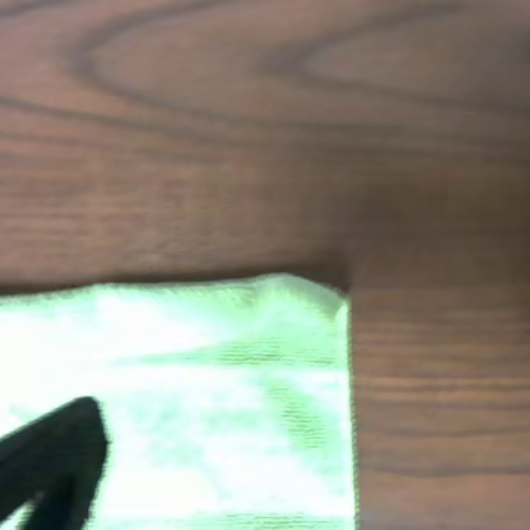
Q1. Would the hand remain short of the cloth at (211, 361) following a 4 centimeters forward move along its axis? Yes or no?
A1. Yes

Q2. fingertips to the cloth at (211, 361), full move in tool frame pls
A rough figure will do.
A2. Left by 5 centimeters / down by 6 centimeters / forward by 11 centimeters

